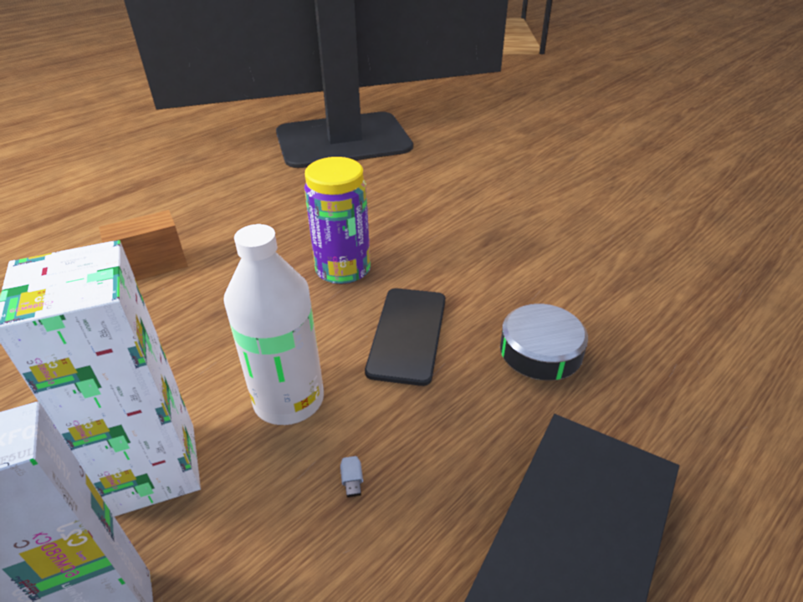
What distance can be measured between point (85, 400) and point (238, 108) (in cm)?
86.9

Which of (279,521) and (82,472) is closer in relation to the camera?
(82,472)

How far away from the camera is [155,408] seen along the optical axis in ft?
1.321

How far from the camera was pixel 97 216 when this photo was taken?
80.9 cm

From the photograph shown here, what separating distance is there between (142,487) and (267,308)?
0.175m

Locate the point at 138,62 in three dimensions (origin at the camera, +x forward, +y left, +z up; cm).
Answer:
(133.7, 62.1, 56.4)

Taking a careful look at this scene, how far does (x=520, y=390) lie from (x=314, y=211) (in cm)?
29.1

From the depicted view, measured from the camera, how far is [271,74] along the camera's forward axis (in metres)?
0.891

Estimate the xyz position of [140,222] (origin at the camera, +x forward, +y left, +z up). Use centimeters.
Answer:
(68.1, 31.4, 9.4)

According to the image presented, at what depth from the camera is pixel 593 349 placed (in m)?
0.598

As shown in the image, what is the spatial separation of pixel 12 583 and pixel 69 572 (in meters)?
0.027

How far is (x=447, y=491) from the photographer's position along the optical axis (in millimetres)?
472

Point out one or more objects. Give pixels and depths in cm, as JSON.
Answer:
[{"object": "bottle", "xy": [273, 330], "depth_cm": 45.0}, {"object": "block", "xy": [148, 243], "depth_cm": 67.3}]

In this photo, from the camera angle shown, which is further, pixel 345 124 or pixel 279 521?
pixel 345 124

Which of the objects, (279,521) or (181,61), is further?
(181,61)

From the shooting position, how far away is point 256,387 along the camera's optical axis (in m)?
0.499

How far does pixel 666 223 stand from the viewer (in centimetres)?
78.3

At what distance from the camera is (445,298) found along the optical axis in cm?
65.3
